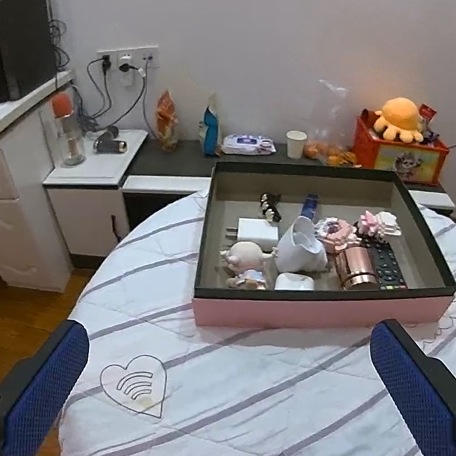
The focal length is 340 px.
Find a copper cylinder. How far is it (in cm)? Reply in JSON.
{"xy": [354, 270], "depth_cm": 33.9}
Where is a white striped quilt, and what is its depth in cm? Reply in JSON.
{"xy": [262, 440], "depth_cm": 24.6}
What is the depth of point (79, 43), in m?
1.114
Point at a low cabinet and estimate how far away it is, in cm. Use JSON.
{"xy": [179, 161], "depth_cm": 120.1}
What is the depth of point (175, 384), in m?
0.287
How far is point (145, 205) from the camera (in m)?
1.120
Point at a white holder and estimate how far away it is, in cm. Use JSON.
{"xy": [303, 244], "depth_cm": 38.6}
